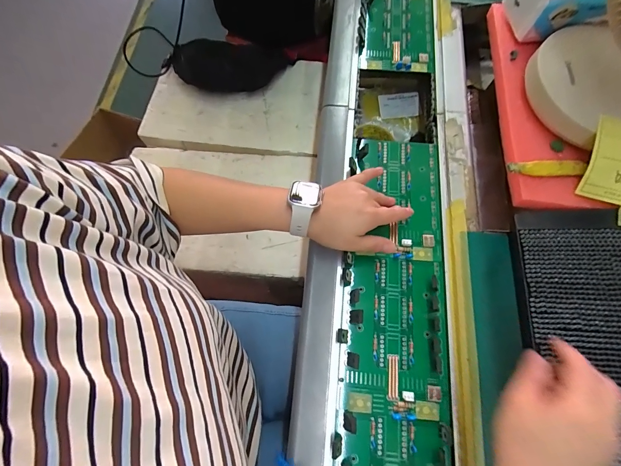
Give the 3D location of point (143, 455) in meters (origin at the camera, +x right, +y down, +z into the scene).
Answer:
(-0.103, 0.137, 0.197)

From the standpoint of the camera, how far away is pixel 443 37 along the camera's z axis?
532 mm

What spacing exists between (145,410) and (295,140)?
62.9cm

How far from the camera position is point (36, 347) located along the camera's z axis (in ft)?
0.573

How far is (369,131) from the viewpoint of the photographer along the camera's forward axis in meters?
0.561

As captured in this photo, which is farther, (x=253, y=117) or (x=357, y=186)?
(x=253, y=117)

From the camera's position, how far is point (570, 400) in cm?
23.8

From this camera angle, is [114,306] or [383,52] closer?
[114,306]

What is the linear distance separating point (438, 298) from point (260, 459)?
34.1 cm

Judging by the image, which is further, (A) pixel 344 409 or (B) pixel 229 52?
(B) pixel 229 52

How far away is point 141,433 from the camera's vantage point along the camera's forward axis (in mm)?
200

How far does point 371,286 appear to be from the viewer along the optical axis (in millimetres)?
400

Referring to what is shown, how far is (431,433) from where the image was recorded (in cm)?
34.2

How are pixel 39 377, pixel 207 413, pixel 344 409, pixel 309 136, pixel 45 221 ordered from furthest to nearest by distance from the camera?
pixel 309 136
pixel 344 409
pixel 207 413
pixel 45 221
pixel 39 377

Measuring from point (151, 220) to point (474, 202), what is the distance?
1.301 ft

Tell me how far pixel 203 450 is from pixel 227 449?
0.098 ft

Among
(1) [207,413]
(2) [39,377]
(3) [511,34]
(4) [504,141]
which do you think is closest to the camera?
(2) [39,377]

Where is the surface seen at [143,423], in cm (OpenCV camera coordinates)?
(-10.6, 12.0, 20.2)

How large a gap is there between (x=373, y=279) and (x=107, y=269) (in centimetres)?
28.6

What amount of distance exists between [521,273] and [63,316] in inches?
17.00

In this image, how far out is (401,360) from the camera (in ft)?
1.214

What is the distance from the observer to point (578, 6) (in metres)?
0.420

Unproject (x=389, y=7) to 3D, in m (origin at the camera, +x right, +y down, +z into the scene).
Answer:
(0.142, -0.406, 0.577)
